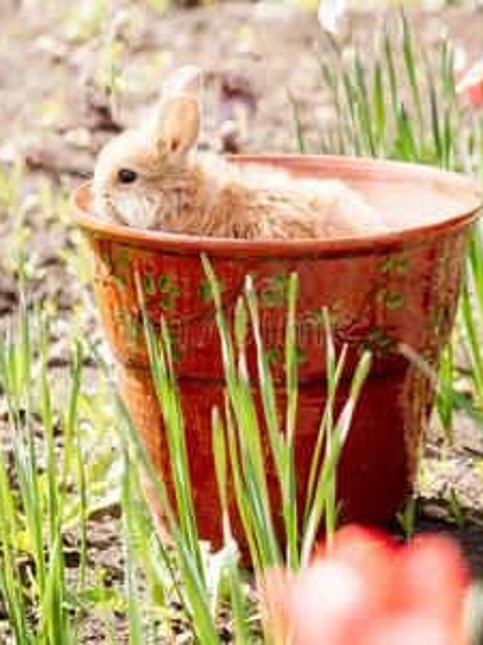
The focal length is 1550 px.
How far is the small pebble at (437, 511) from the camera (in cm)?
250.6
